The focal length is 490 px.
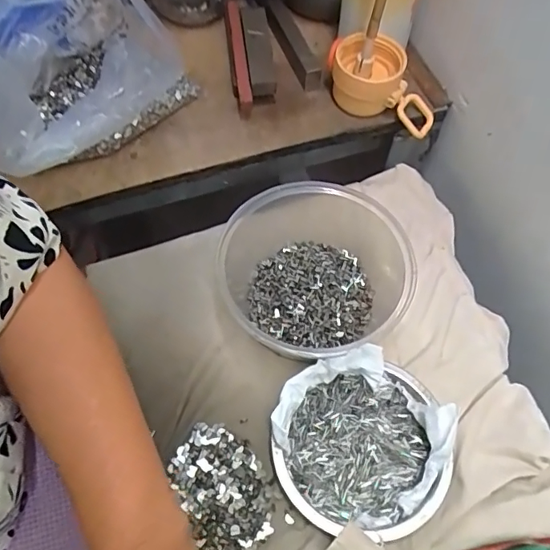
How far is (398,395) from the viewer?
374mm

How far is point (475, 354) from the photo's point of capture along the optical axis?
408 mm

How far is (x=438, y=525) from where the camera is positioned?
0.331 metres

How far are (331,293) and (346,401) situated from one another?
0.086 meters

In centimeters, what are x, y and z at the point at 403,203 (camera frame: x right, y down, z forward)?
(12.3, -6.9, 47.2)

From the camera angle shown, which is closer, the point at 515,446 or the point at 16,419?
the point at 16,419

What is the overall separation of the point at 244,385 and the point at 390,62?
32.4 centimetres

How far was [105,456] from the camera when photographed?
0.272 m

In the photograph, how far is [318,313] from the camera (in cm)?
39.4

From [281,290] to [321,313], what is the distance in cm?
3.9

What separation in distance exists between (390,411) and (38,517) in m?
0.259

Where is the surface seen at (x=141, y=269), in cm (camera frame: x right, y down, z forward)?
(-11.7, -0.5, 43.3)

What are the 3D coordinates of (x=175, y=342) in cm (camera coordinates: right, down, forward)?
(-8.0, 5.5, 39.7)

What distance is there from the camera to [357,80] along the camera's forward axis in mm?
442

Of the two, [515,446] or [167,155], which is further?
[167,155]

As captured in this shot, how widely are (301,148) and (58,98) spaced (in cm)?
23.1

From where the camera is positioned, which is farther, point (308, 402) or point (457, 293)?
point (457, 293)

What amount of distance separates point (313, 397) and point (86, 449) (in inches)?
6.53

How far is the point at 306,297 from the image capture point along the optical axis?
0.401 metres

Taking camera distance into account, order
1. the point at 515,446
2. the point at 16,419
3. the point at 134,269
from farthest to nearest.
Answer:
the point at 134,269
the point at 515,446
the point at 16,419

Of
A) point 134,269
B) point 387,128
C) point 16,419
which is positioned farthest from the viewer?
point 387,128

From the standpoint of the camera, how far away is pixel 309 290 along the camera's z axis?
402 mm

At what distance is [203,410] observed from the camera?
0.371 metres
